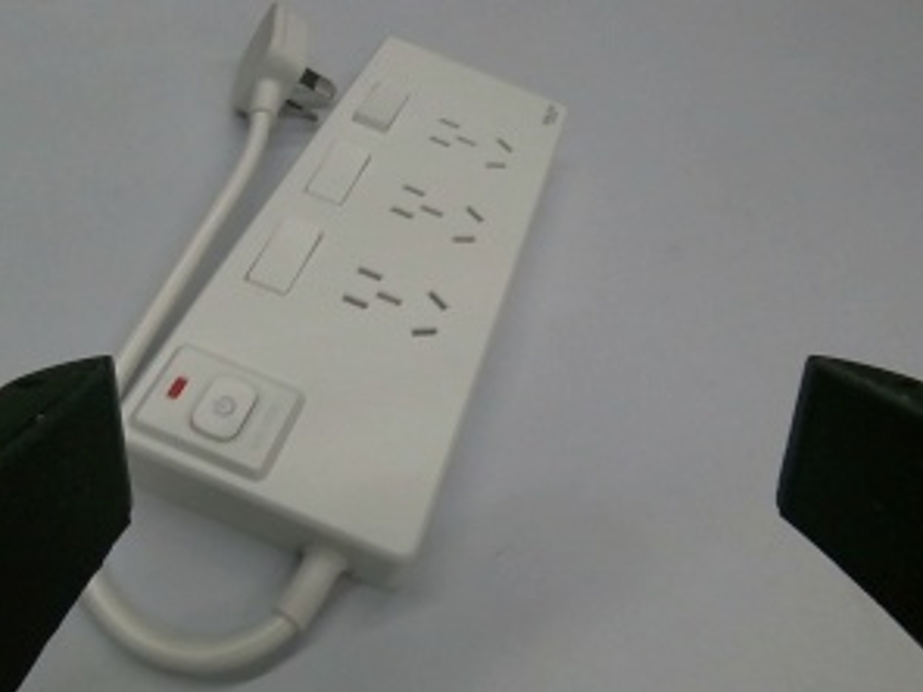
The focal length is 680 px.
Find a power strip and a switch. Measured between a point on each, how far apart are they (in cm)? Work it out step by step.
Power strip: pixel (294, 400), depth ≈ 18.6 cm
Switch: pixel (226, 403), depth ≈ 18.0 cm
Difference across the image ≈ 1.7 cm
Depth difference = 18.6 - 18.0 = 0.6 cm
Total distance = √(difference across the image² + depth difference²) = √(1.7² + 0.6²) = 1.8 cm
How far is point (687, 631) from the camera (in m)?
0.20
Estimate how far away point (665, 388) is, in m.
0.25
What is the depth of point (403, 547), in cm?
17.3
